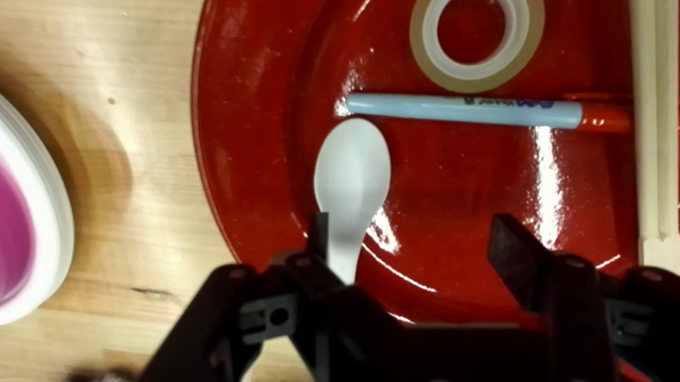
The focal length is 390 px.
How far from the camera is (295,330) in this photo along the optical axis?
0.118 m

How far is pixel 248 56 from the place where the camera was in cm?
14.8

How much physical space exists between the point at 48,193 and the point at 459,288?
0.200 metres

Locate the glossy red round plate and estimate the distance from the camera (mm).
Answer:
(244,132), 160 mm

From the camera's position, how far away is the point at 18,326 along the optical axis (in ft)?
0.823

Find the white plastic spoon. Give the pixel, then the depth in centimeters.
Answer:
(353, 169), 17.0 centimeters

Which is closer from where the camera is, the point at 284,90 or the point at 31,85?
the point at 284,90

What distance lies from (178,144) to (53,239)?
0.077 meters

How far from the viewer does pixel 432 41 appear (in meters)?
0.148

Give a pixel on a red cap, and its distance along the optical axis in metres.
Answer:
(603, 118), 0.149 metres

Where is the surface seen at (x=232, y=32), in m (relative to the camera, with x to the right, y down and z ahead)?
(-0.040, -0.058, 0.143)

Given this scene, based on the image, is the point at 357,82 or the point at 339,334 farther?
the point at 357,82

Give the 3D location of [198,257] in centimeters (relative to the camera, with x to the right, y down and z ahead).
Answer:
(-7.7, 3.6, 21.2)

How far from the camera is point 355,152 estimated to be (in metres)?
0.168

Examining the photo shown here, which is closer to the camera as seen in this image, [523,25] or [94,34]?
[523,25]

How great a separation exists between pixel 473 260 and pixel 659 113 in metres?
0.092

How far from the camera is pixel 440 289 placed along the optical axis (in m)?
0.194

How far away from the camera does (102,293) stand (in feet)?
0.758

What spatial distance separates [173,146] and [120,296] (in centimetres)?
10.6

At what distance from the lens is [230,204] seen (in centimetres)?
17.0
